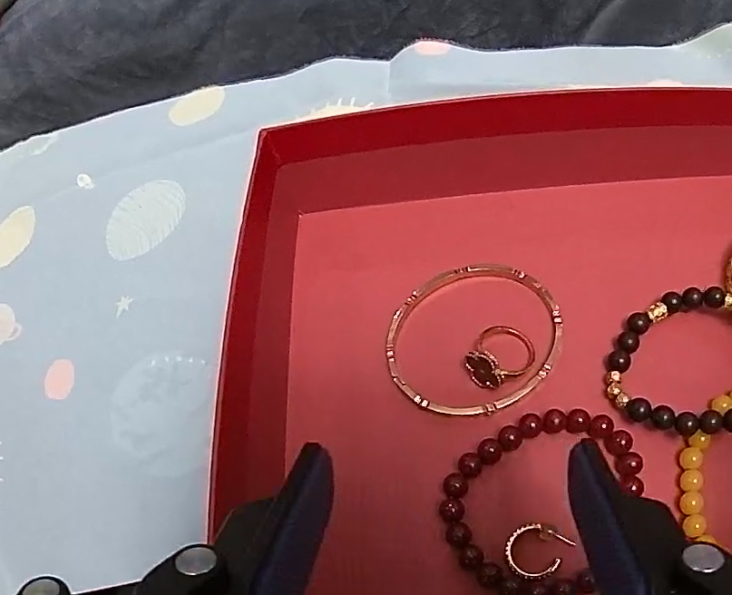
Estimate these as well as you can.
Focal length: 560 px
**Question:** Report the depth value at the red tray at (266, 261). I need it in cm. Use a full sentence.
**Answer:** In this image, the depth of the red tray at (266, 261) is roughly 18.7 cm.

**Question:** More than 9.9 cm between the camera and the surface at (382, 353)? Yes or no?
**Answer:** yes

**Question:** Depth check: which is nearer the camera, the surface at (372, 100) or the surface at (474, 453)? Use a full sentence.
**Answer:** Looking at the surface at (372, 100) and the surface at (474, 453), what sits nearer the lens is the surface at (474, 453).

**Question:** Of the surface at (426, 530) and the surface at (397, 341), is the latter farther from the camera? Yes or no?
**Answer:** yes

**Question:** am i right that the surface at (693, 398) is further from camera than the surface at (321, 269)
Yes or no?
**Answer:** no

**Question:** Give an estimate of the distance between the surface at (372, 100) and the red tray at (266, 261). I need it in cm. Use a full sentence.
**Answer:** The direct distance between the surface at (372, 100) and the red tray at (266, 261) works out to 12.0 cm.

